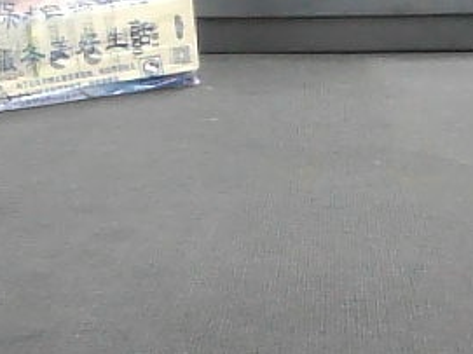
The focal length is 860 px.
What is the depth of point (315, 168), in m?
0.616
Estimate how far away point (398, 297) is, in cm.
42.4
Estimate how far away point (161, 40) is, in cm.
82.9
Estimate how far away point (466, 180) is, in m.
0.587
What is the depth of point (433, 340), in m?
0.383
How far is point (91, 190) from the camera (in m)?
0.571
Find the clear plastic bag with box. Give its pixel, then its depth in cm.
(34, 7), 76.7 cm
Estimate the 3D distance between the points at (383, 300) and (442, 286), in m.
0.034
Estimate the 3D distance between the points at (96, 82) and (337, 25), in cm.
30.8
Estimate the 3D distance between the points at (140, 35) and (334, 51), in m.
0.255
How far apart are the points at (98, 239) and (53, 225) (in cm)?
4.3
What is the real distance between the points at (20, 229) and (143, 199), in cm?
8.2
